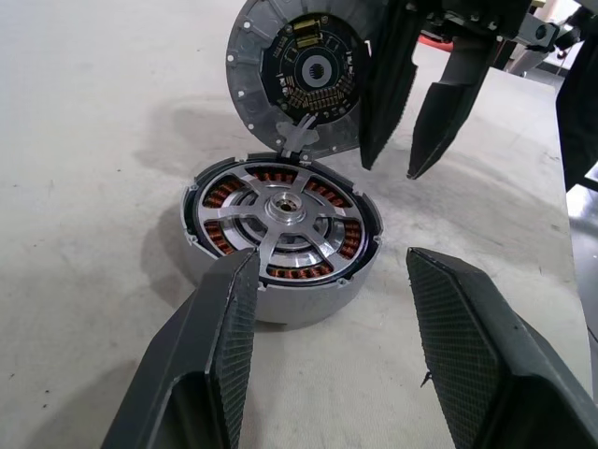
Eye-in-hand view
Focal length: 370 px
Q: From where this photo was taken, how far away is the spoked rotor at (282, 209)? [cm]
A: about 17.7 cm
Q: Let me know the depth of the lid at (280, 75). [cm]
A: about 18.3 cm
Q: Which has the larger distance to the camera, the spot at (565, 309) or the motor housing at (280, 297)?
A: the spot at (565, 309)
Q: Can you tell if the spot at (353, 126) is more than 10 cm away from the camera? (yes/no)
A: yes
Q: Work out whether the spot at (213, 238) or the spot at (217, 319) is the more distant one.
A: the spot at (213, 238)
